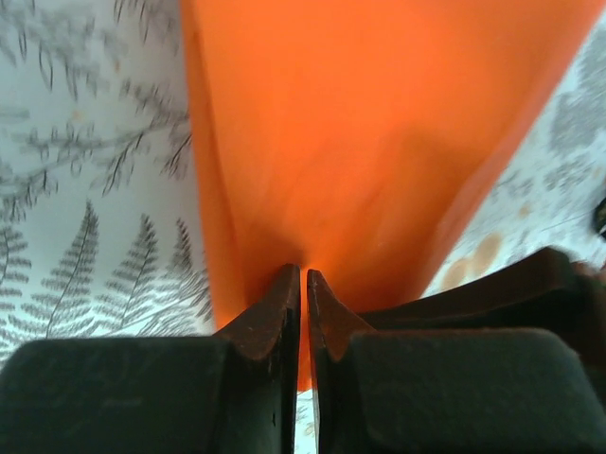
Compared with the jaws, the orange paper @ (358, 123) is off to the right.
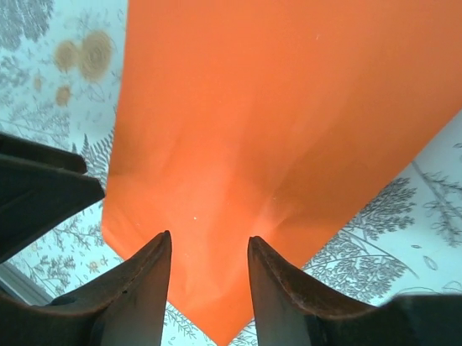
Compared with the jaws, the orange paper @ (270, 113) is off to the right.
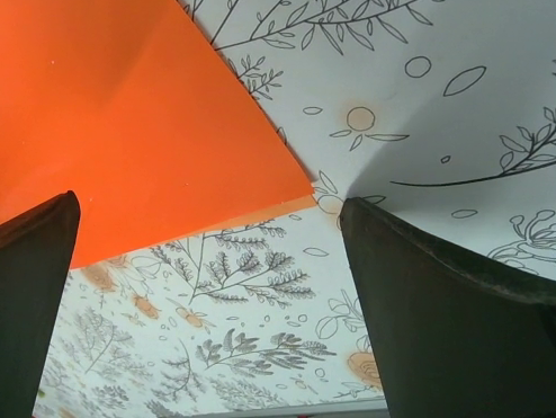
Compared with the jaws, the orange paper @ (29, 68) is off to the left.
